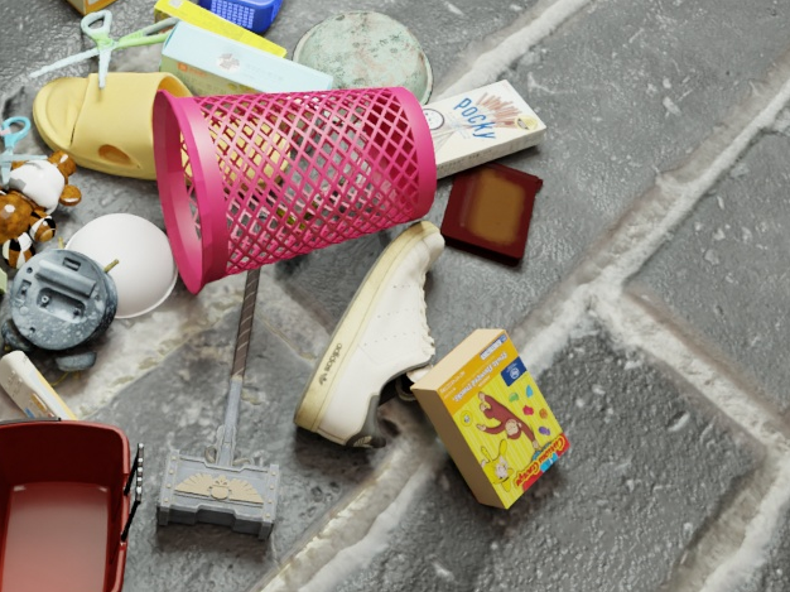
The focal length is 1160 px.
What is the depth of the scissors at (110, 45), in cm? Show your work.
Opposite edges: (28, 79), (179, 21)
Real span parallel to the image plane ≈ 16.6 cm
Span in pixels = √((179 - 28)² + (79 - 21)²) = 162 px
Distance = focal length × real span / span in pixels = 1160 × 16.6 / 162 = 118.9 cm
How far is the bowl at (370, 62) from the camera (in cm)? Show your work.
Opposite edges: (293, 50), (432, 77)
Real span parallel to the image plane ≈ 15.3 cm
Span in pixels = √((432 - 293)² + (77 - 50)²) = 142 px
Distance = focal length × real span / span in pixels = 1160 × 15.3 / 142 = 125.0 cm
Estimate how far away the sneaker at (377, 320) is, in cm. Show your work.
Opposite edges: (438, 226), (330, 442)
Real span parallel to the image plane ≈ 22.0 cm
Span in pixels = √((438 - 330)² + (442 - 226)²) = 241 px
Distance = focal length × real span / span in pixels = 1160 × 22.0 / 241 = 105.9 cm
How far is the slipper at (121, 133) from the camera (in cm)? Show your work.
Opposite edges: (35, 96), (192, 96)
Real span parallel to the image plane ≈ 15.5 cm
Span in pixels = 192 - 35 = 157 px
Distance = focal length × real span / span in pixels = 1160 × 15.5 / 157 = 114.5 cm
